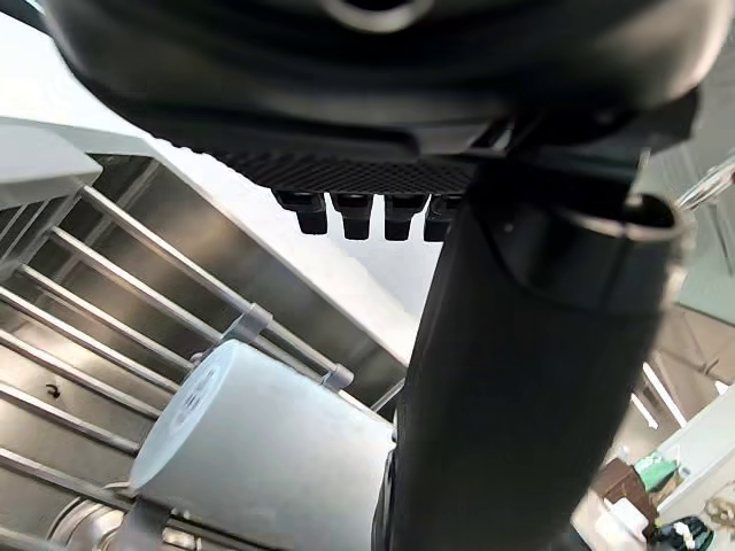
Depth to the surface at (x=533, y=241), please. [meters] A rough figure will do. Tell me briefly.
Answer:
The range from the camera to the surface at (x=533, y=241) is 0.04 m.
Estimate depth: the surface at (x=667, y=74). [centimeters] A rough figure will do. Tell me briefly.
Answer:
The distance between the lens and the surface at (x=667, y=74) is 4 cm.
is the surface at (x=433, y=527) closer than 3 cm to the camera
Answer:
No
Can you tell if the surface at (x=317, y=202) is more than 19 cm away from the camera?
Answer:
No
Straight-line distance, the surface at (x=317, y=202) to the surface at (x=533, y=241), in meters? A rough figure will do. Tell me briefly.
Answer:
A string stretched from the surface at (x=317, y=202) to the surface at (x=533, y=241) would measure 0.11 m.
